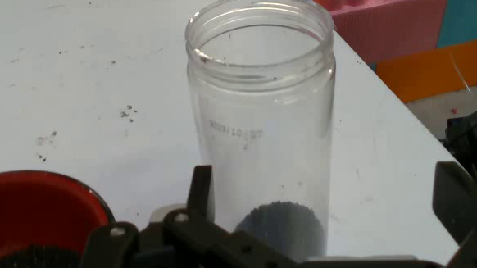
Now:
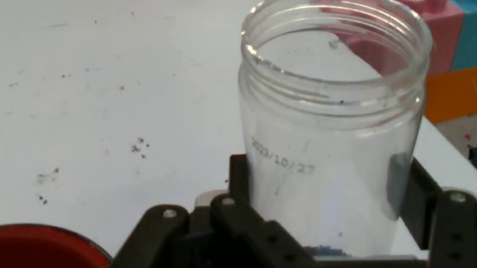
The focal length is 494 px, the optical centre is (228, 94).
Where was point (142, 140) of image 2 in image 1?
[130, 107]
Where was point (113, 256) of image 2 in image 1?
[104, 203]
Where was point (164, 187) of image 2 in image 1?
[149, 146]
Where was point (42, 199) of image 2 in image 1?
[41, 158]
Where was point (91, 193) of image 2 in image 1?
[85, 152]
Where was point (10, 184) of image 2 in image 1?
[14, 146]
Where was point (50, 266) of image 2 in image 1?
[48, 206]
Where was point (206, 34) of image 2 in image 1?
[192, 12]
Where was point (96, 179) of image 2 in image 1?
[89, 141]
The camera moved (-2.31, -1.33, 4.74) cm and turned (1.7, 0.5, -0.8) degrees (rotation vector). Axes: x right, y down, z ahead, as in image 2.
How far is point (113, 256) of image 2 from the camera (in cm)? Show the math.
Same point in image 1: (104, 203)
Lens distortion: small
Without the rotation = (104, 203) rotated by (-1.7, -0.5, 0.8) degrees = (97, 217)
Parallax in y = 217 - 256 = -39 px
Pixels from centre = 217 - 94 = 123 px
Depth = (focal length × move down - pixels from centre × move ahead) / parallax = (494 × (-1.33) - 123 × 4.74) / (-39) = (-657.02 - 583.02) / (-39) = -1240.04 / (-39) = 31.8 cm
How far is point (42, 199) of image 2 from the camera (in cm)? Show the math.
Same point in image 1: (41, 158)
Lens distortion: small
Without the rotation = (41, 158) rotated by (-1.7, -0.5, 0.8) degrees = (34, 171)
Parallax in y = 171 - 199 = -28 px
Pixels from centre = 171 - 94 = 77 px
Depth = (focal length × move down - pixels from centre × move ahead) / parallax = (494 × (-1.33) - 77 × 4.74) / (-28) = (-657.02 - 364.98) / (-28) = -1022 / (-28) = 36.5 cm
